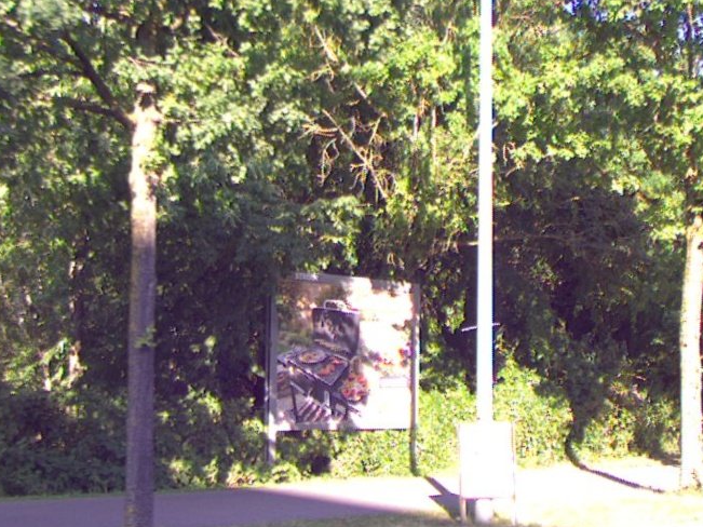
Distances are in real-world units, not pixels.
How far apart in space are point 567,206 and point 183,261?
1028 centimetres

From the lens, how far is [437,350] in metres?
25.1

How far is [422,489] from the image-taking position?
1592 cm

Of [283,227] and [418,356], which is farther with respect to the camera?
[418,356]

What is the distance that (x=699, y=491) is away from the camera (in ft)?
51.9

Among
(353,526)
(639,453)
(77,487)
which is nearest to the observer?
(353,526)

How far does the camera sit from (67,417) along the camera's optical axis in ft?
53.9

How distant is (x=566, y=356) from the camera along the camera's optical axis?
940 inches

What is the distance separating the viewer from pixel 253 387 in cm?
2290

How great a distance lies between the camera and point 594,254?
2389cm

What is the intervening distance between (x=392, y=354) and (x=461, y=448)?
336 inches

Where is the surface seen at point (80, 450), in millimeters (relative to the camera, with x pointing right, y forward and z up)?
(-4271, 16413, -2818)

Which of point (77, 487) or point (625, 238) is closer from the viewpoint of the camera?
point (77, 487)

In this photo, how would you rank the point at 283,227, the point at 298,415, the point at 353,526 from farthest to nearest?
the point at 298,415 > the point at 283,227 > the point at 353,526

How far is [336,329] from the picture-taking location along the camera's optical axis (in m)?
20.4

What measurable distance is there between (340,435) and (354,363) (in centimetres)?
139

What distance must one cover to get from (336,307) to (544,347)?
5.72 m

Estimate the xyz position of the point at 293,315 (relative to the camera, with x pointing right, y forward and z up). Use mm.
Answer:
(-1088, 19693, -935)

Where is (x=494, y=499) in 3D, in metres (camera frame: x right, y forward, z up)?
(1.70, 12.83, -2.73)

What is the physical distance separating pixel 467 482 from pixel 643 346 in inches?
731

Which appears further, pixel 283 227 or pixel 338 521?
pixel 283 227

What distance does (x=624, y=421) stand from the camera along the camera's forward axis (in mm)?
25918

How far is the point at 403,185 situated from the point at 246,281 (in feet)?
12.3
